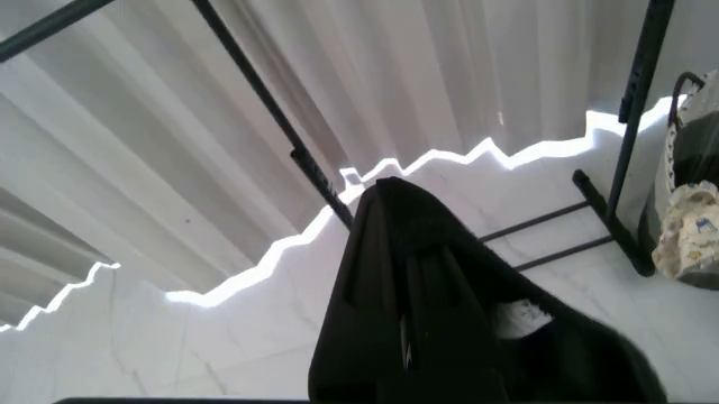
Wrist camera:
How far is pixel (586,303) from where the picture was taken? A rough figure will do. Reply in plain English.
From where the picture was taken, pixel (586,303) is about 1.06 metres away.
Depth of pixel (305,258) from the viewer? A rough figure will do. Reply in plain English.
The distance between the lens and pixel (305,258) is 1.53 metres.
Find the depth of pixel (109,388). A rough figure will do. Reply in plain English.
Pixel (109,388) appears at a camera distance of 1.53 metres.
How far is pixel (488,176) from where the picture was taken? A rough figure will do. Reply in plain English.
The distance from the camera to pixel (488,176) is 1.42 metres.
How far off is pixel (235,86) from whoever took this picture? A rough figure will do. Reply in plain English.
The range from the camera to pixel (235,86) is 1.09 metres.
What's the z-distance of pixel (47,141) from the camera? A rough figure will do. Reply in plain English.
Judging by eye, pixel (47,141) is 1.08 metres from the camera.
